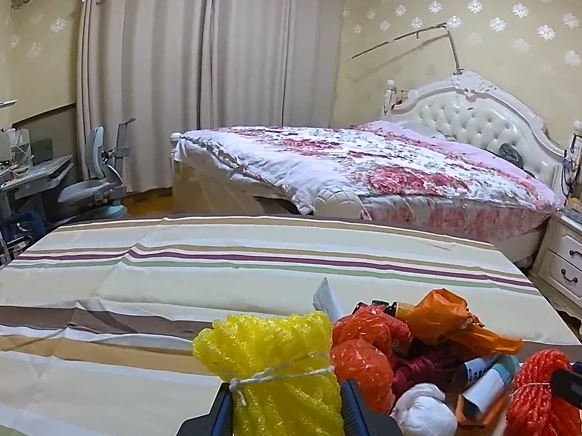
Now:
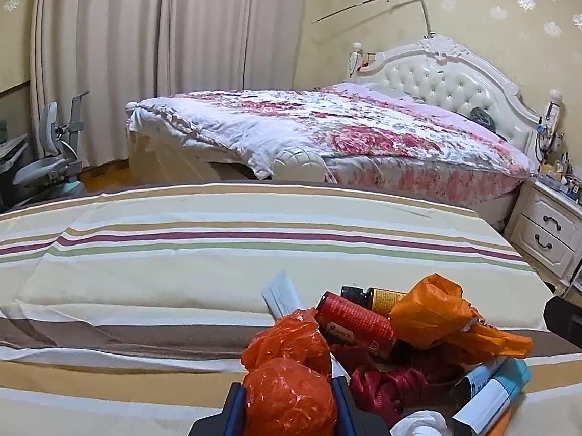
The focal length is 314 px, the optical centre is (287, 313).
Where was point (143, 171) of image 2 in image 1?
[186, 201]
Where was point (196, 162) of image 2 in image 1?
[242, 196]
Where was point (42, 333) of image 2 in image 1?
[122, 323]
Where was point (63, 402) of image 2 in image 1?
[144, 373]
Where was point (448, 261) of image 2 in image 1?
[462, 286]
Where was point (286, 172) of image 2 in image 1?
[326, 209]
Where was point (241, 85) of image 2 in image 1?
[281, 120]
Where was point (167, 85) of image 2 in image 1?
[209, 117]
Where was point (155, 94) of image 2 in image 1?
[198, 126]
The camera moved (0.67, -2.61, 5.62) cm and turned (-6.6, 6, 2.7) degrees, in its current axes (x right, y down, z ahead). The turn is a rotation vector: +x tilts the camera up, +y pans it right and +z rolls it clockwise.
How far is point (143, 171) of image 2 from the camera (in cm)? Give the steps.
Match in image 1: (186, 201)
Lens distortion: too large to triangulate
Depth by eye ~ 162.0 cm
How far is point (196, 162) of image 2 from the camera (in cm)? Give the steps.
Match in image 1: (242, 196)
Lens distortion: too large to triangulate
Depth by eye ~ 78.6 cm
